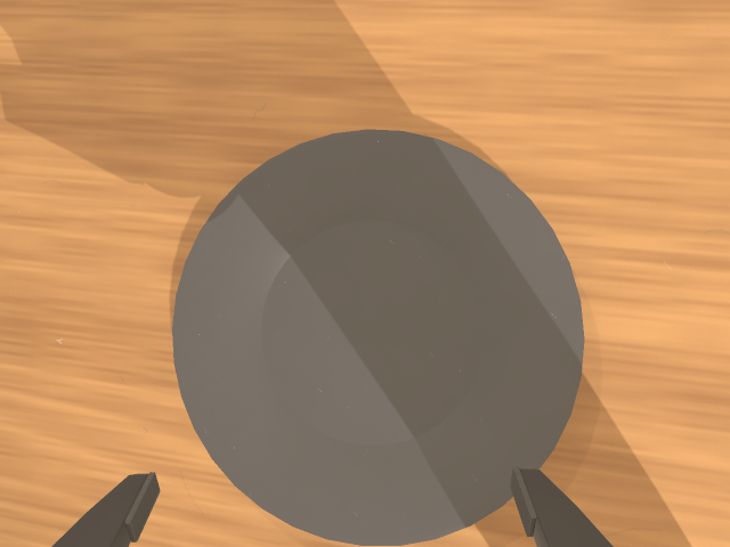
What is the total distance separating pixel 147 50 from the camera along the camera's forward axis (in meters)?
0.263

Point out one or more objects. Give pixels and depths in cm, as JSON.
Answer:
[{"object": "plate", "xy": [378, 337], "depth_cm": 23.4}]

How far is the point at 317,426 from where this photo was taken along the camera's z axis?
0.775 ft

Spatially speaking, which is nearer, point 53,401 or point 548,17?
point 548,17

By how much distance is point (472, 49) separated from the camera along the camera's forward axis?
0.237m

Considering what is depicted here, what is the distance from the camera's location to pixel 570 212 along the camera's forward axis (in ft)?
0.744

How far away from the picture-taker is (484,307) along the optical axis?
0.742 ft

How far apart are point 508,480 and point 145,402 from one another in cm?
18.6

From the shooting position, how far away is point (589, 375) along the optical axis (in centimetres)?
22.3

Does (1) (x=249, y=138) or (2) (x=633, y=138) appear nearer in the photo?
(2) (x=633, y=138)

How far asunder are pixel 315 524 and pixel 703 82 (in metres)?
0.272

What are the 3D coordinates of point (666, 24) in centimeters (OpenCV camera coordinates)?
(14.1, -11.6, 22.4)

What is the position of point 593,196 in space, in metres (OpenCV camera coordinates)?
(0.107, -0.036, 0.225)

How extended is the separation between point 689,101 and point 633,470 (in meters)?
0.171

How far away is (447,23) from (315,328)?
0.544 feet

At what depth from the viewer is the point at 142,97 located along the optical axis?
26.2cm

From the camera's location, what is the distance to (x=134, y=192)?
0.261 metres
